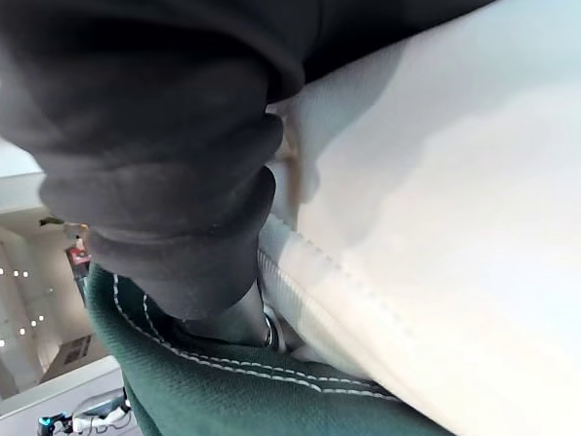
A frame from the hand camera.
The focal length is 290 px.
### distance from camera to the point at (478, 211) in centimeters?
6.1 centimetres.

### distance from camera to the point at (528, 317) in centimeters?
5.6 centimetres.

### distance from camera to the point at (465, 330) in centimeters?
6.3 centimetres.

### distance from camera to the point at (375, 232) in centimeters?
7.2 centimetres.

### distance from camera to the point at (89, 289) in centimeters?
7.5 centimetres.

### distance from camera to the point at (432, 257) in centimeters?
6.6 centimetres.

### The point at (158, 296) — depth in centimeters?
6.7 centimetres.

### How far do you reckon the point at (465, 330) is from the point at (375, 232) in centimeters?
2.8 centimetres.

